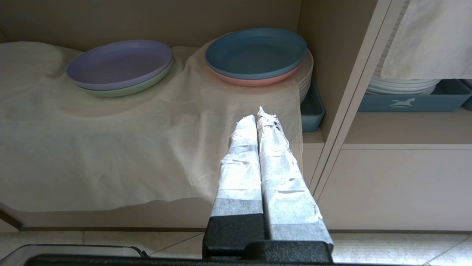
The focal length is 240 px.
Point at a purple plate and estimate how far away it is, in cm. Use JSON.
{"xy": [120, 64], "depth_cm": 49.2}
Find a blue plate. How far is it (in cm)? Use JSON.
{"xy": [254, 54], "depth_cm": 48.2}
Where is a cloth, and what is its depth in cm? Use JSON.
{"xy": [100, 153], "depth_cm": 41.5}
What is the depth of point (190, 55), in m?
0.526
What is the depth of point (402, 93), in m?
0.442
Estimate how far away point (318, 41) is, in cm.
44.4
